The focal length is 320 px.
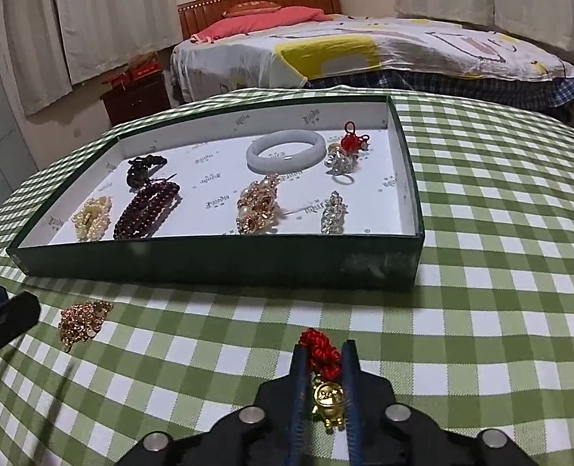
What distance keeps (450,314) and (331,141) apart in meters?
0.198

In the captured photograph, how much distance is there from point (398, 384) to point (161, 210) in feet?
0.653

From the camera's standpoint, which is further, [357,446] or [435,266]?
[435,266]

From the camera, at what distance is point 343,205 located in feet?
0.615

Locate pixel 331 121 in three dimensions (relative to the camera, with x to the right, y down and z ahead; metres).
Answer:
(0.042, -0.112, 0.298)

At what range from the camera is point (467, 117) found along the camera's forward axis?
0.304m

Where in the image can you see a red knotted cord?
(320, 351)

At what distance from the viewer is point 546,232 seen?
15.5 cm

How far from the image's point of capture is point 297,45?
20.72 inches

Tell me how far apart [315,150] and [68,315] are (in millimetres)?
217

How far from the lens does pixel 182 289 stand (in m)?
0.170

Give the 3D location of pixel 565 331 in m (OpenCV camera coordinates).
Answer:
(0.135, 0.043, 0.102)

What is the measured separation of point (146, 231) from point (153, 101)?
2141 millimetres

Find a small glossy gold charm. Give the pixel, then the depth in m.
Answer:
[328,400], 0.102 m

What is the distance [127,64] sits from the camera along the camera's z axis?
192.9 centimetres

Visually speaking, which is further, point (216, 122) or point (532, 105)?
point (532, 105)

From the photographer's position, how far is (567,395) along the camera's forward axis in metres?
0.079

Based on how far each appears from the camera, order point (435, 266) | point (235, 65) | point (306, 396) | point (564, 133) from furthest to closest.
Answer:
point (235, 65) > point (564, 133) > point (435, 266) > point (306, 396)

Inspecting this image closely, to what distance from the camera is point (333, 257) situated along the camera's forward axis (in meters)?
0.135
